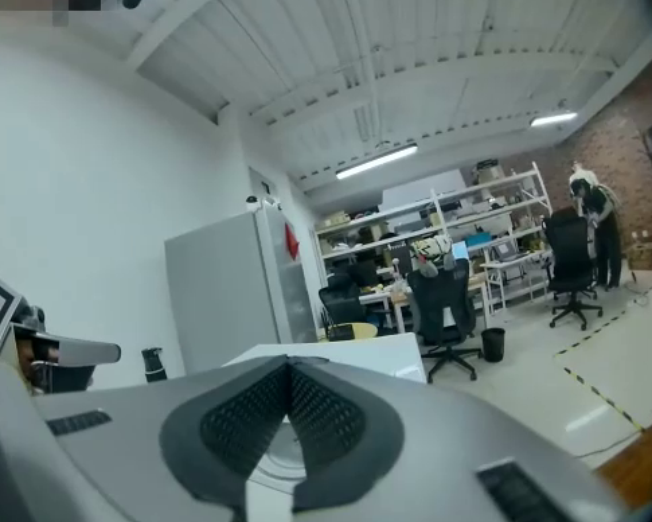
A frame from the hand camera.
Q1. How far does the camera sit from the spot at pixel column 248, row 291, in inches?
A1. 28.7 inches.

Q2. How far is the spot at pixel column 250, row 297 from where the picture was taken, in inches?
A2. 28.6 inches.

Q3. Does the camera see the spot at pixel column 451, row 261 at a greater distance than the spot at pixel column 192, row 244? Answer yes or no.
A3. Yes.

Q4. How far from the camera would you say the spot at pixel column 233, row 295 is, in inches?
A4. 28.9 inches.

Q5. How long would a straight line from the spot at pixel column 250, row 297 to the spot at pixel column 451, row 261 be, in inches?
A5. 58.0 inches.

